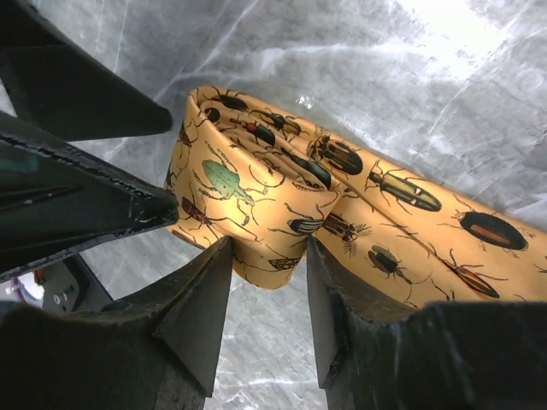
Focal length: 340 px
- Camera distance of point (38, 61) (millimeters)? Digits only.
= 162
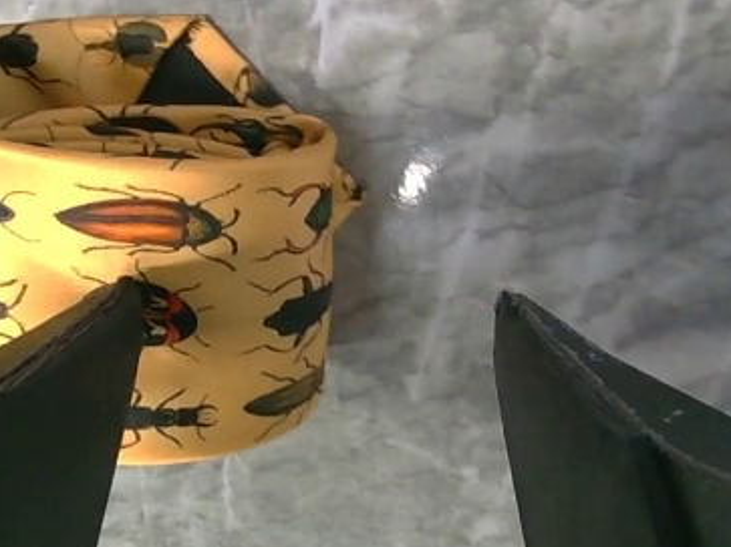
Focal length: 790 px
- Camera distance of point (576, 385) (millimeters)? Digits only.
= 99
